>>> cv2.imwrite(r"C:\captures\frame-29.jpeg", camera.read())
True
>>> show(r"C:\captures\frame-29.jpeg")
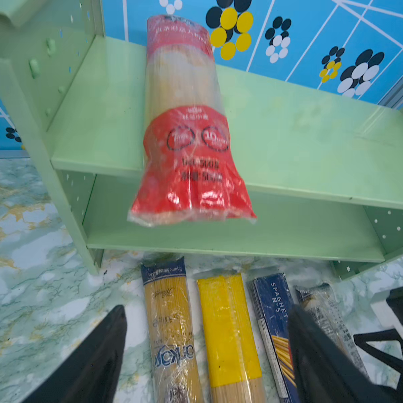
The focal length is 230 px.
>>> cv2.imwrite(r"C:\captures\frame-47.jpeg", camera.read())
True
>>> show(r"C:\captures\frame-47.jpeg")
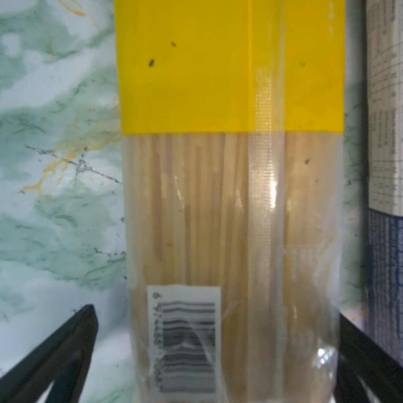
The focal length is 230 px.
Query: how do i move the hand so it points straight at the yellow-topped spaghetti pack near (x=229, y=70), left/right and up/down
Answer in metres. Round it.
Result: 0.01 m to the right and 0.09 m up in the end effector's frame.
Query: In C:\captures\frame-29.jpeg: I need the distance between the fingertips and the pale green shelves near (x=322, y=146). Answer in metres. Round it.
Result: Close to 0.25 m.
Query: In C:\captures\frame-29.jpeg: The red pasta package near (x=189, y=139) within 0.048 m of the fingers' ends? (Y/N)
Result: N
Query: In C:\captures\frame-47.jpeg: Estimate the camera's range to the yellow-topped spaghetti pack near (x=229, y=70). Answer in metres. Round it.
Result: Its depth is about 0.07 m.
